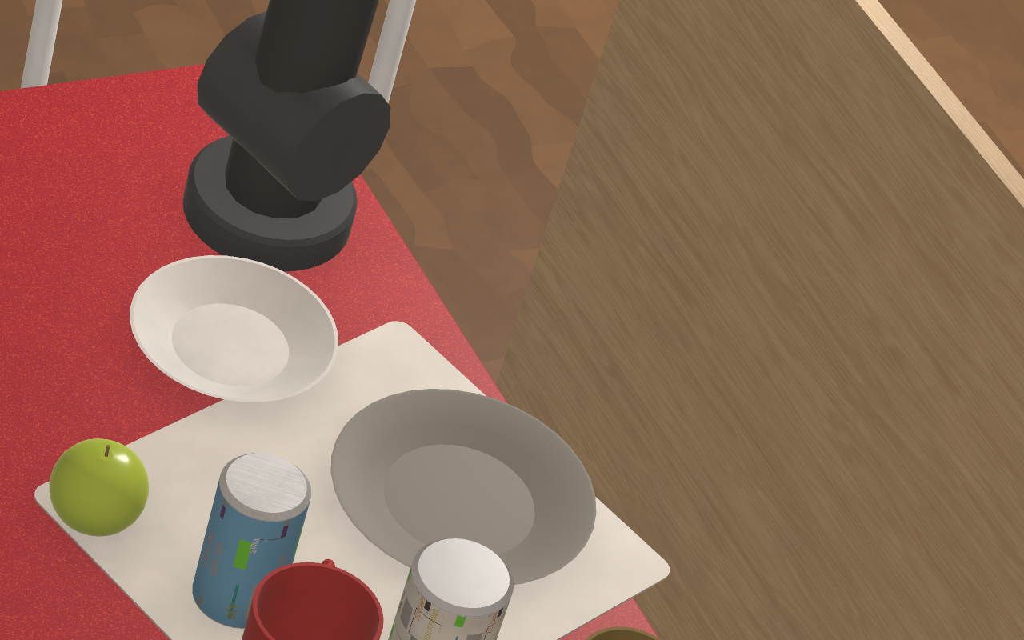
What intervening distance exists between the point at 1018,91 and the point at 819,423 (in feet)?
4.657

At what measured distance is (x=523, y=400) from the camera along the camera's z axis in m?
3.436

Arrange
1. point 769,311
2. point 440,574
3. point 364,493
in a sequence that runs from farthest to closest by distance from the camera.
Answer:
point 769,311, point 364,493, point 440,574

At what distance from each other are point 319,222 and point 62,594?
0.447 m

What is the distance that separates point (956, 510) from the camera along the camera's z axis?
281.8 centimetres

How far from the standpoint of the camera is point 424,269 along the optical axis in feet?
12.417

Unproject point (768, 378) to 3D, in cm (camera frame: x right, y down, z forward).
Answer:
(22.7, 5.2, 303.5)

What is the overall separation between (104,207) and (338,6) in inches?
11.43

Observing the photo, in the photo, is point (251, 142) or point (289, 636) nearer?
point (289, 636)

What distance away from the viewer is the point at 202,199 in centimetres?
276.4

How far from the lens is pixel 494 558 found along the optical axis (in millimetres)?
2436

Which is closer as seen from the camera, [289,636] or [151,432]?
[289,636]

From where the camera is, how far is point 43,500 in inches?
99.52

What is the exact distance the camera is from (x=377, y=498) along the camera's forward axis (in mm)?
2600

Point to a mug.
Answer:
(313, 606)

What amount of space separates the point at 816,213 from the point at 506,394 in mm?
622

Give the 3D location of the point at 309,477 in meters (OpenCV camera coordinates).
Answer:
(-0.154, 0.119, 2.609)

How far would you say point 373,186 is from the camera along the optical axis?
3867 mm
